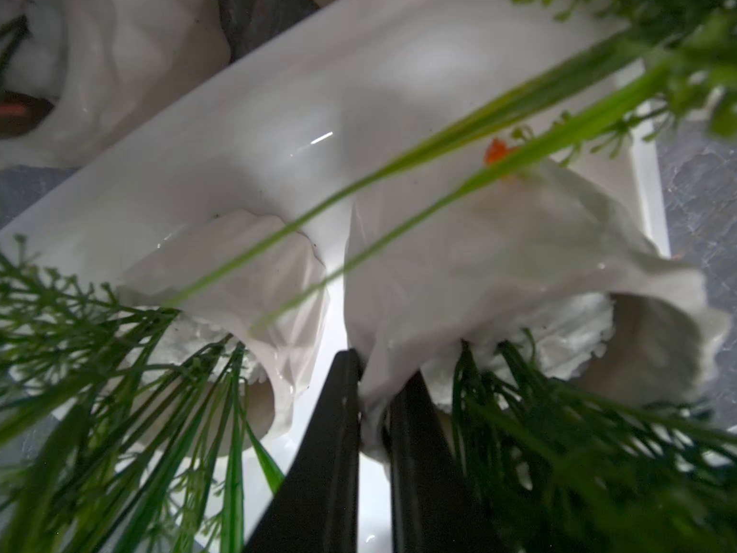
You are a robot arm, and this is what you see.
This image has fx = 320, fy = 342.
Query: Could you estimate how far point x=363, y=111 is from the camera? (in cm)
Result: 14.7 cm
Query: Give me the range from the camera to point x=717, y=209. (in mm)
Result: 177 mm
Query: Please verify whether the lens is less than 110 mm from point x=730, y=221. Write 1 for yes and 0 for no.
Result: 0
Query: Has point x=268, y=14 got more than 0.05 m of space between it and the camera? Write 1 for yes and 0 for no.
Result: 1
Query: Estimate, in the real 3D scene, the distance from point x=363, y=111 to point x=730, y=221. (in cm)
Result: 21.5 cm
